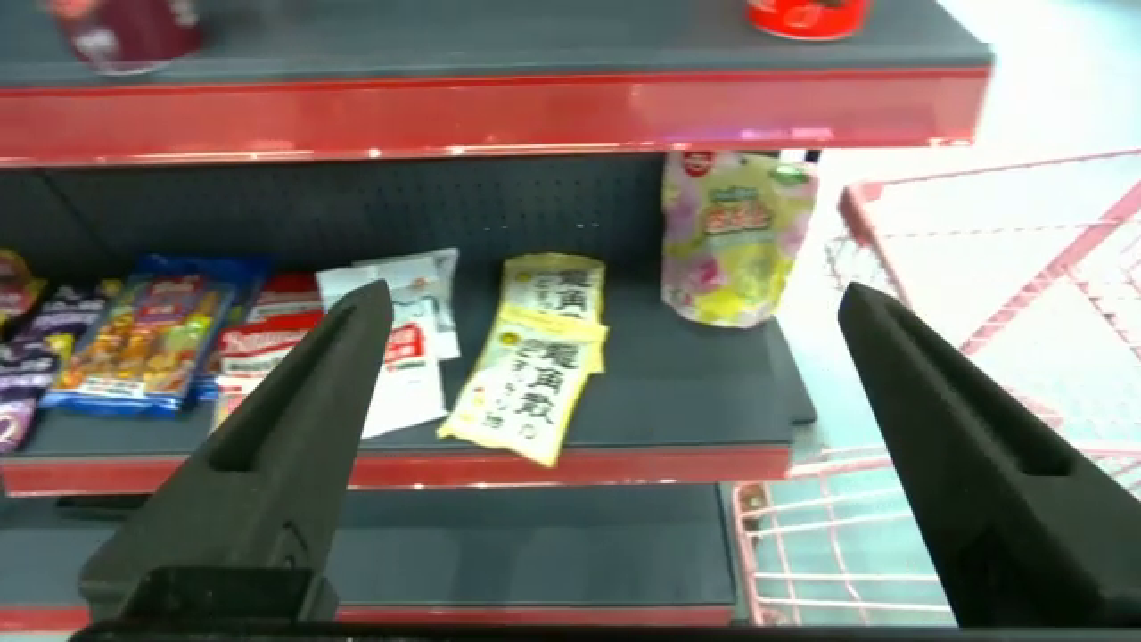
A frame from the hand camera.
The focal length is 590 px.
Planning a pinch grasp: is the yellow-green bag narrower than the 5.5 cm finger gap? no
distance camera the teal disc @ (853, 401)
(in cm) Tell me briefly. I can't answer that: there isn't a teal disc in the photo.
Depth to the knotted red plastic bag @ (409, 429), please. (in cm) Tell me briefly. I can't see the knotted red plastic bag here.
